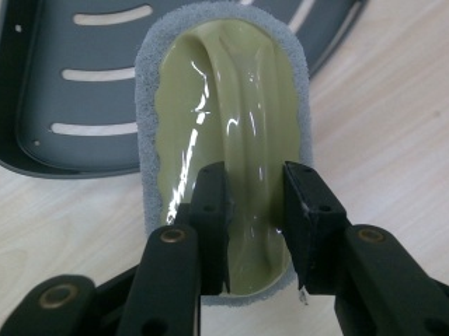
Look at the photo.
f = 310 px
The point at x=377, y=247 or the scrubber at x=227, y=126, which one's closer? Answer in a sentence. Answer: The nearer one is the point at x=377, y=247.
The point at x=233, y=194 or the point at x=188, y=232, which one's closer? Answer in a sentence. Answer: The nearer one is the point at x=188, y=232.
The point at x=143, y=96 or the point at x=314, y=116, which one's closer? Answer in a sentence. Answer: The nearer one is the point at x=143, y=96.
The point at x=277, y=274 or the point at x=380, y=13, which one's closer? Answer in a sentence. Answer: The nearer one is the point at x=277, y=274.
